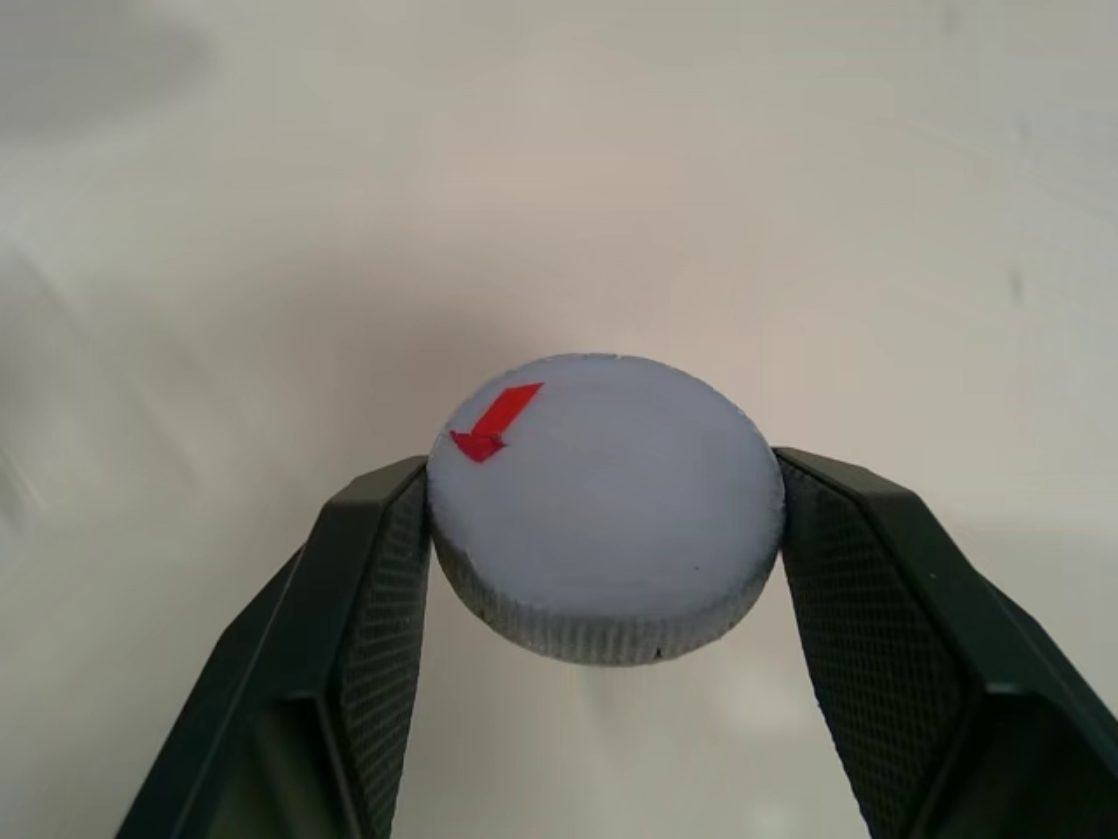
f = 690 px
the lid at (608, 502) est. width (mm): 46
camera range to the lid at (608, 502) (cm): 8.6
